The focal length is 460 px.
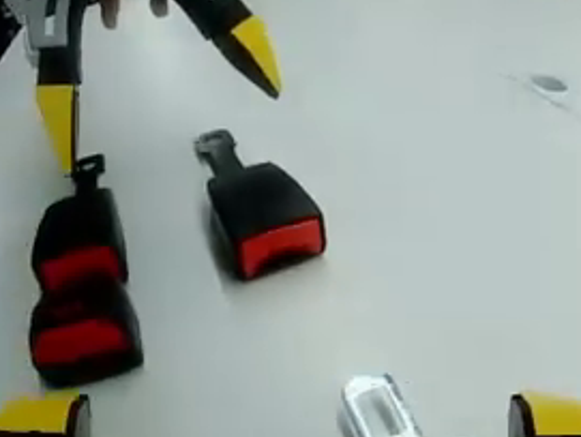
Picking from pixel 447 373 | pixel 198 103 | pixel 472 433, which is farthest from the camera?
pixel 198 103

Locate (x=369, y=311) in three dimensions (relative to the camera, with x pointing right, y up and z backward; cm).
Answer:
(3.8, -4.5, -21.4)

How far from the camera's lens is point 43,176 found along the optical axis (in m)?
0.345

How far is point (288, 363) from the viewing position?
7.75 inches

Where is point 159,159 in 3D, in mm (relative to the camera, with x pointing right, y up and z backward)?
(-103, 46, -344)

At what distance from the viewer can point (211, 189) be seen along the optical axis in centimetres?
26.0

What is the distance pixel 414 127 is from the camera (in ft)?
1.131

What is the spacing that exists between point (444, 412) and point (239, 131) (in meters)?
0.270

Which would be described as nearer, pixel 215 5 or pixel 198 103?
pixel 215 5

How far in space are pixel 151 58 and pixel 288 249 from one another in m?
0.423

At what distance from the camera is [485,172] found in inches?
11.51

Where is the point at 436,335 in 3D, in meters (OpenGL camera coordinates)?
(0.068, -0.055, -0.199)

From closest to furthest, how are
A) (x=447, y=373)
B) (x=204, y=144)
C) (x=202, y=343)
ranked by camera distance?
(x=447, y=373), (x=202, y=343), (x=204, y=144)

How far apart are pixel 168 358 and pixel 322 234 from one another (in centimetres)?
10.0

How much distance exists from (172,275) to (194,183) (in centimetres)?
8.8

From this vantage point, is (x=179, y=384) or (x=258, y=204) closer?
(x=179, y=384)

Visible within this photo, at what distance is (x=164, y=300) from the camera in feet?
0.760

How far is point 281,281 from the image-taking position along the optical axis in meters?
0.235

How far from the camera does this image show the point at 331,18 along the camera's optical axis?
61.0cm

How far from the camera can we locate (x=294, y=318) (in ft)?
0.711

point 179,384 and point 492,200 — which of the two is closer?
point 179,384

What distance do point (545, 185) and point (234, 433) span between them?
248 millimetres

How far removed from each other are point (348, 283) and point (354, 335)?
3.3 centimetres
